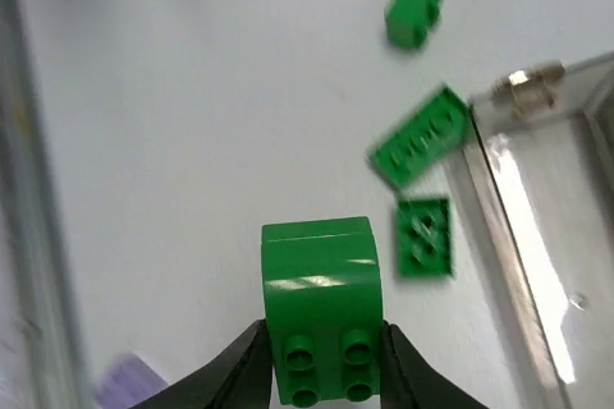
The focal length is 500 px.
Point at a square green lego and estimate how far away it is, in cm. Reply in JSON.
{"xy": [421, 220], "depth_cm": 29.3}
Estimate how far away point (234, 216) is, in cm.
32.7
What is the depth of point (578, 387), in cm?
28.9
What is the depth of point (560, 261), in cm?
29.5
